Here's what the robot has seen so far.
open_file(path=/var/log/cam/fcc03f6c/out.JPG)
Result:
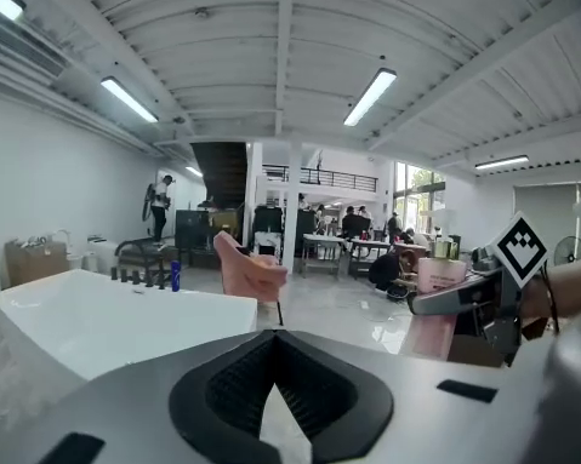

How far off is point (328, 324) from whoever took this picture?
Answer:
1.84 m.
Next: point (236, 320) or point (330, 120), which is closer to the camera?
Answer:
Point (236, 320).
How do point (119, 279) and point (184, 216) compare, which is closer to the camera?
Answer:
Point (119, 279).
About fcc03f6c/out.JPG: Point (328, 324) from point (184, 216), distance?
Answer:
3.36 m.
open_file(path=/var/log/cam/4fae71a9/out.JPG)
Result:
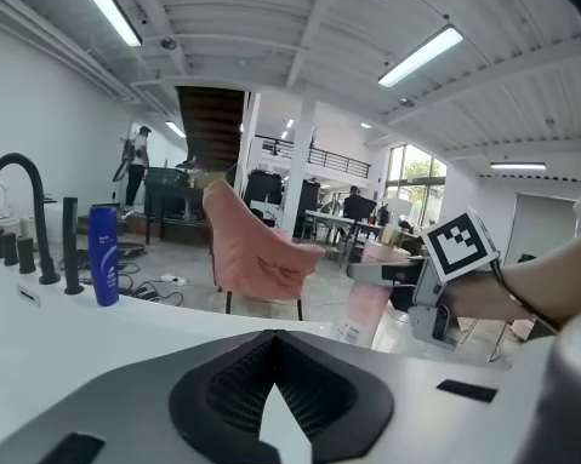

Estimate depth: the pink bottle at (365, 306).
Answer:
0.27 m.
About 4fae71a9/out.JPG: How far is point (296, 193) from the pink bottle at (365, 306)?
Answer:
2.79 m.
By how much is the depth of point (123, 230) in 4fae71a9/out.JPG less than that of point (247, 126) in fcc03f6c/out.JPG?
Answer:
1.12 m.
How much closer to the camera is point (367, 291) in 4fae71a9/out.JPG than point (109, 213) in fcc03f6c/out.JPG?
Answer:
2.49 m.
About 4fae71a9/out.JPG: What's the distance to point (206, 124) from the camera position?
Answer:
3.34 m.
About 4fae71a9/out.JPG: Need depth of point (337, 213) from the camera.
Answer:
3.37 m.
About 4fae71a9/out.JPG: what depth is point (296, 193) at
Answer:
2.96 m.
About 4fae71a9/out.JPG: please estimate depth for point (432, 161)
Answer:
5.97 m.
